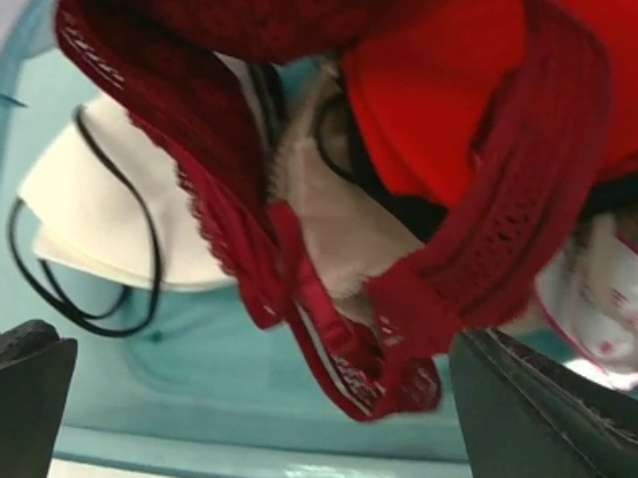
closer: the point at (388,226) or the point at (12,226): the point at (388,226)
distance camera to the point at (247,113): 26.5 centimeters
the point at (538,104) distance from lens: 20.8 centimeters
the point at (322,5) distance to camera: 22.5 centimeters
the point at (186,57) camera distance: 24.3 centimeters
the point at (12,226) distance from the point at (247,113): 15.6 centimeters
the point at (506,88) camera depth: 23.2 centimeters
